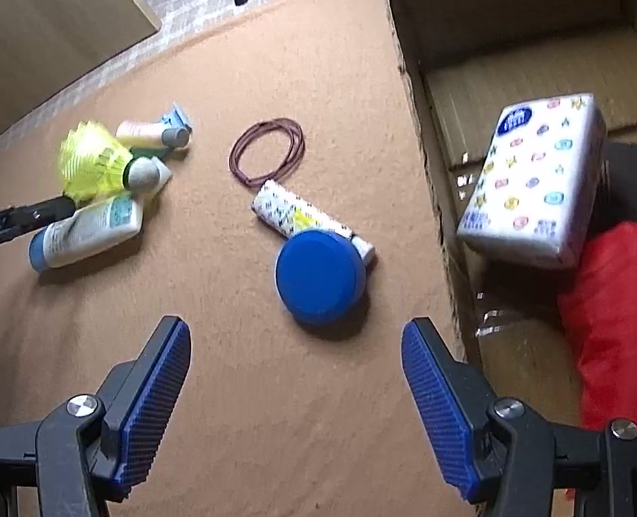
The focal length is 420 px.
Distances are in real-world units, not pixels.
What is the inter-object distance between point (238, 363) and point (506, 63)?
235mm

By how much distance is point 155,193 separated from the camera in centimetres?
29.8

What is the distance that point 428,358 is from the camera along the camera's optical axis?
9.9 centimetres

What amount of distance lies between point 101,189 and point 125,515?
9.91 inches

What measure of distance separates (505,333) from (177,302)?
0.652 feet

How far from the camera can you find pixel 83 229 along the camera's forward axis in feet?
0.965

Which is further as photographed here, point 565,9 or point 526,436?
point 565,9

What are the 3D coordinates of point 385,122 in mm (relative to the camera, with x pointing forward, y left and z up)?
(238, -41, 80)

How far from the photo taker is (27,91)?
0.439 meters

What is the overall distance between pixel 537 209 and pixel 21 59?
57.6cm

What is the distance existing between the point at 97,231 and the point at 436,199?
0.256 meters

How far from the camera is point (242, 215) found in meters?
0.262

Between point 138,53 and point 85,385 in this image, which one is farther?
point 138,53

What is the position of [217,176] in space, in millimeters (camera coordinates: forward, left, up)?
(280, 70, 56)

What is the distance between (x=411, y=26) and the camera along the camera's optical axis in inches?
8.04

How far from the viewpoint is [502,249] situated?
15.5cm

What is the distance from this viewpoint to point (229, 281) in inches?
9.91

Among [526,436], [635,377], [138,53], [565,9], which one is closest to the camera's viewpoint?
[526,436]

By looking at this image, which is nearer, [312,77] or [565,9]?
[565,9]

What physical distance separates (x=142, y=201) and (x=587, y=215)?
11.35 inches

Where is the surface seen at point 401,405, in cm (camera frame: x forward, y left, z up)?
(19.8, -4.2, -7.4)

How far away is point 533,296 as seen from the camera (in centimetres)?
17.6

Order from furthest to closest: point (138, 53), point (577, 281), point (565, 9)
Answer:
point (138, 53) → point (565, 9) → point (577, 281)
